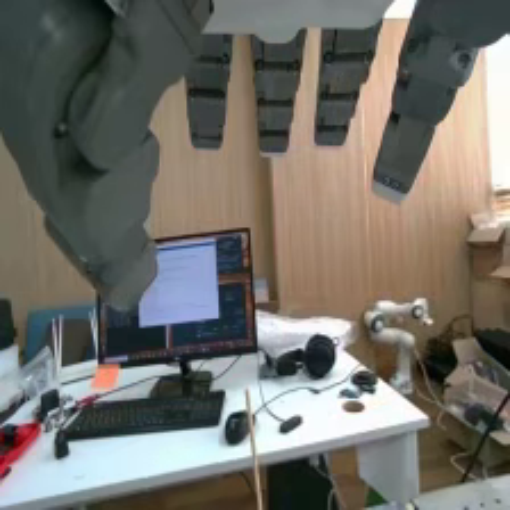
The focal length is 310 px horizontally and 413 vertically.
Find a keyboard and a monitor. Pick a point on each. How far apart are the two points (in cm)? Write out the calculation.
Keyboard: at (181, 413), depth ≈ 86.2 cm
Monitor: at (201, 299), depth ≈ 104.3 cm
Difference across the image ≈ 22.0 cm
Depth difference = 104.3 − 86.2 = 18.1 cm
Straight-line distance = √(difference across the image² + depth difference²) = √(22.0² + 18.1²) = 28.5 cm
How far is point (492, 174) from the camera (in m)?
2.934
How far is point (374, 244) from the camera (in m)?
2.762
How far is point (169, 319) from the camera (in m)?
1.038
